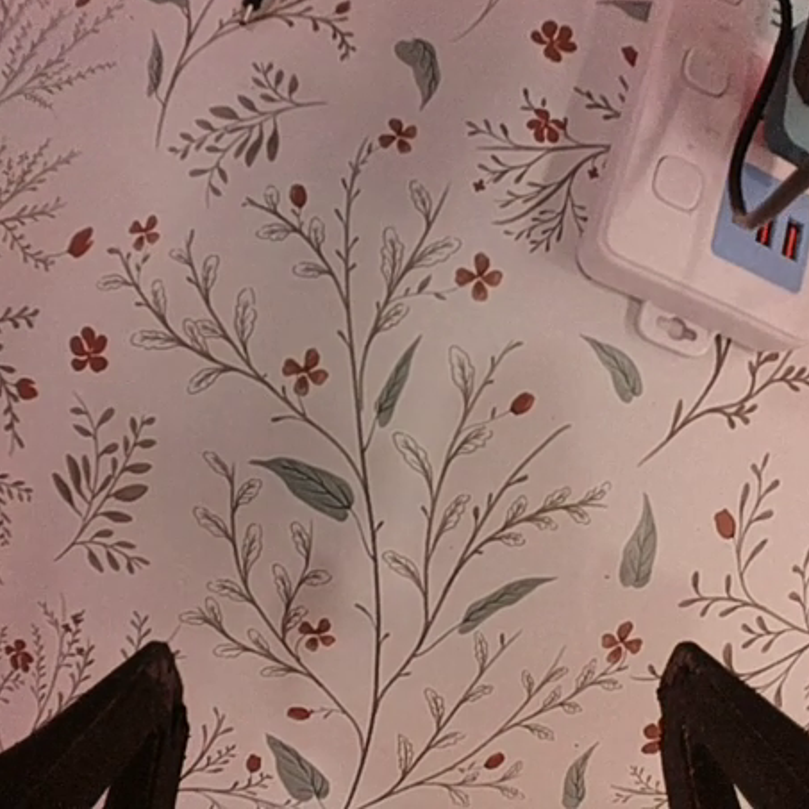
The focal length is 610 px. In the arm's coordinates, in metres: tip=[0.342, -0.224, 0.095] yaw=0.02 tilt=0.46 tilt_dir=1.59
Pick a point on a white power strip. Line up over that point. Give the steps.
White power strip: pixel (658, 247)
Where the gripper would land: (422, 544)
Error right in the image ≈ 0.067 m
Error up in the image ≈ 0.089 m
Image right, in the arm's axes = (cos(yaw), sin(yaw)) = (cos(0.02), sin(0.02)) = (1.000, 0.020)
Image up, in the arm's axes = (-sin(yaw), cos(yaw)) = (-0.020, 1.000)
Move = error right * image right + error up * image up = 0.067 * (1.000, 0.020) + 0.089 * (-0.020, 1.000) = (0.065, 0.090) m
Goal = tip + move = (0.342, -0.224) + (0.065, 0.090) = (0.407, -0.134) m
Distance to move = sqrt(0.065^2 + 0.090^2) = 0.111 m
Lined up to begin with (within 0.02 m)? 0.111 >= 0.02, so no
